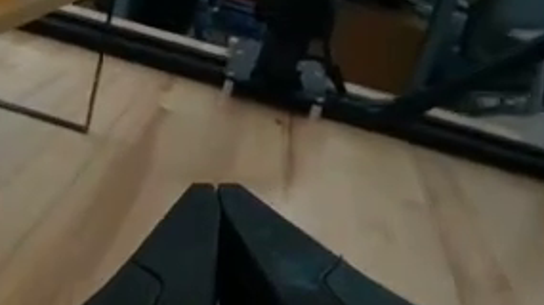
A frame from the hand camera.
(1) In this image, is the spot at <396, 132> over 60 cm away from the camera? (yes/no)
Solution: yes
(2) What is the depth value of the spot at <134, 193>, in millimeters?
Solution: 473 mm
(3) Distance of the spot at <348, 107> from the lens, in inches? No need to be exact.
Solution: 30 in
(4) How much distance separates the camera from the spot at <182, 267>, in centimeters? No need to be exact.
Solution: 7 cm
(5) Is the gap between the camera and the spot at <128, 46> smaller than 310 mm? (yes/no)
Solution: no
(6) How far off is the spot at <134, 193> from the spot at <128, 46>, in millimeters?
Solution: 336 mm
